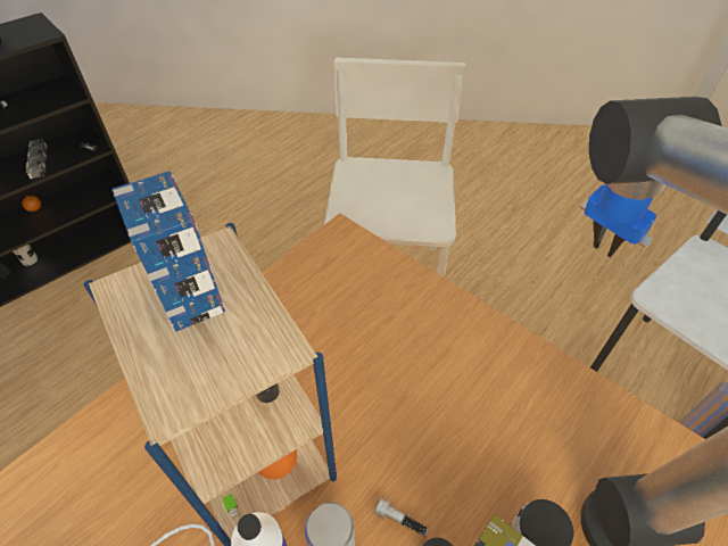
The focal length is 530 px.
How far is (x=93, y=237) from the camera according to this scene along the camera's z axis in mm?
2333

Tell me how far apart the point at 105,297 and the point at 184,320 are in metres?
0.127

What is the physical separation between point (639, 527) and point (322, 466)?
50.7 centimetres

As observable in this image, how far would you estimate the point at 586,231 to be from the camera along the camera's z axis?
2375mm

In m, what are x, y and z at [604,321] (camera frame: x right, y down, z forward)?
(0.942, 0.189, 2.057)

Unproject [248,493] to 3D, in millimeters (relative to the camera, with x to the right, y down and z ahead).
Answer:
(-201, 383, 914)

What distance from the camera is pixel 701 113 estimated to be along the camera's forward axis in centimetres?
62.3

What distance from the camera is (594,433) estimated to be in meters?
0.993

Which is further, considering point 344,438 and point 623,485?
point 344,438

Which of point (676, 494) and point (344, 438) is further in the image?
point (344, 438)

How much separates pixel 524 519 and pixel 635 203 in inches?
19.19

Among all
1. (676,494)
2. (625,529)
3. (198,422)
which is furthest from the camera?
(625,529)

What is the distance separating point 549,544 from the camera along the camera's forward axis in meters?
0.764

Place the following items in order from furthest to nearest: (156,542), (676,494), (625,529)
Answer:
(156,542) > (625,529) > (676,494)

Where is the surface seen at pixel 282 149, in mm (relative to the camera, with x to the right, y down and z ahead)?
(-428, -649, 2765)

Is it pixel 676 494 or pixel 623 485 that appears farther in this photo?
pixel 623 485

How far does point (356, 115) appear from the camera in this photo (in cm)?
182.6

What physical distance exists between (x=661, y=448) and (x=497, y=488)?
32.4cm

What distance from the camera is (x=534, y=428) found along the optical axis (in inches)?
39.38

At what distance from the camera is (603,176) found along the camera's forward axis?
68.2cm

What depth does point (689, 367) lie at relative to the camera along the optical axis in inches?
75.70

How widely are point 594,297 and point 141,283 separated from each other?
6.210ft

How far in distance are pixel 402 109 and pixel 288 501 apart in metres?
1.328
